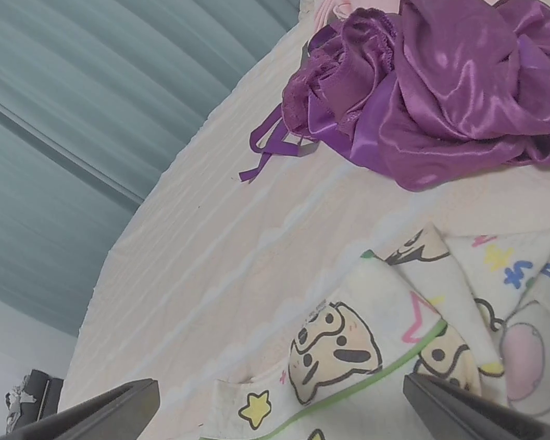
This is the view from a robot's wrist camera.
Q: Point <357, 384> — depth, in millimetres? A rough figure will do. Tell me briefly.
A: Roughly 98 millimetres from the viewpoint.
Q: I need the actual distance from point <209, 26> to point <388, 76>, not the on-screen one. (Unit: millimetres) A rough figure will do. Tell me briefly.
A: Roughly 1350 millimetres in a straight line.
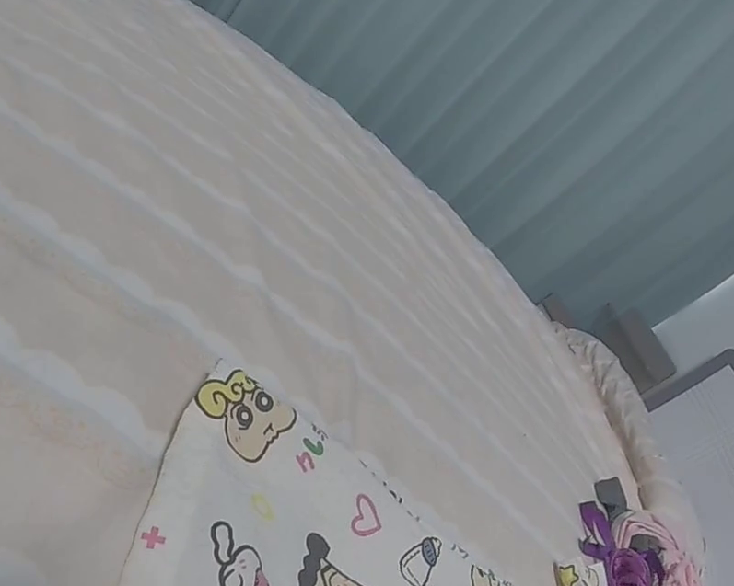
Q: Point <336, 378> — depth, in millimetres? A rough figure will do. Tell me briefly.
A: Roughly 304 millimetres from the viewpoint.
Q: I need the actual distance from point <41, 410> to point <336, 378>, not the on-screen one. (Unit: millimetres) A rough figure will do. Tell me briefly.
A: Roughly 193 millimetres in a straight line.
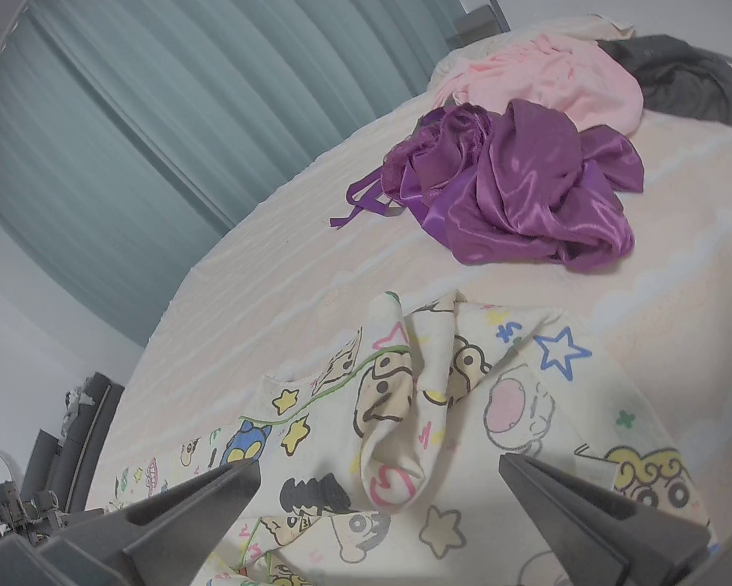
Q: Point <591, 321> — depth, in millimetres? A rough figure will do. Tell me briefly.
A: Roughly 108 millimetres from the viewpoint.
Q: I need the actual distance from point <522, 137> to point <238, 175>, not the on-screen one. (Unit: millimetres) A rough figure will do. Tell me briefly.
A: Roughly 1525 millimetres in a straight line.
